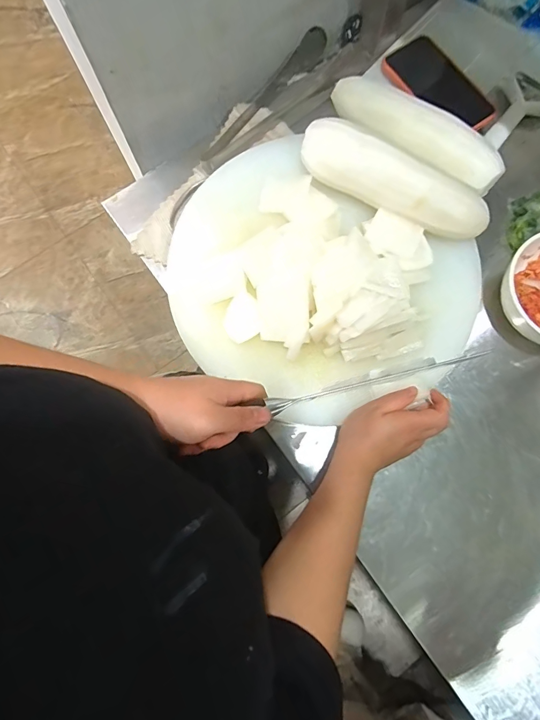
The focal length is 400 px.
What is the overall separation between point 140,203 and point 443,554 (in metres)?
0.58

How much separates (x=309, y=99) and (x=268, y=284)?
30.5 cm

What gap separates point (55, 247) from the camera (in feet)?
4.73

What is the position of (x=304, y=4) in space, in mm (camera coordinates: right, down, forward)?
(45, -464, 522)

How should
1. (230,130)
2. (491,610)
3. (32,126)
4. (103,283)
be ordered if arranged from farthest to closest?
(32,126) > (103,283) > (230,130) > (491,610)

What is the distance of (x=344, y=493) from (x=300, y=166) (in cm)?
39.4

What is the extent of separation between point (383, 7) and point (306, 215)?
337 mm

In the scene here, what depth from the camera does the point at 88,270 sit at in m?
1.41

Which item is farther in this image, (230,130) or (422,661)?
(422,661)

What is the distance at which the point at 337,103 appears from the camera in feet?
1.77

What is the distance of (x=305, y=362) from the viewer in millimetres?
454

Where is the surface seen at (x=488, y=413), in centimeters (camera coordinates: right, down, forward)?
(26.4, 6.4, 48.2)

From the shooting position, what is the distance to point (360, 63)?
57.4 centimetres

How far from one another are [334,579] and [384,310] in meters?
0.27

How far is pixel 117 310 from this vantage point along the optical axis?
4.608 ft

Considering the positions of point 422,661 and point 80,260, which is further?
point 80,260

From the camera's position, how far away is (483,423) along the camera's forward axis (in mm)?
478

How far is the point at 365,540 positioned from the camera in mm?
447

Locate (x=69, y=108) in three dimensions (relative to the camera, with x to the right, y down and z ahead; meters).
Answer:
(-0.799, -1.004, 1.598)

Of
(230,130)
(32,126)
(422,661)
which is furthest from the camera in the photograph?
(32,126)

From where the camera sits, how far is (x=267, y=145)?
1.724 ft

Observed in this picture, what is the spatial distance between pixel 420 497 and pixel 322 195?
379 millimetres

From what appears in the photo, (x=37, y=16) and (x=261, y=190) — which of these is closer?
(x=261, y=190)
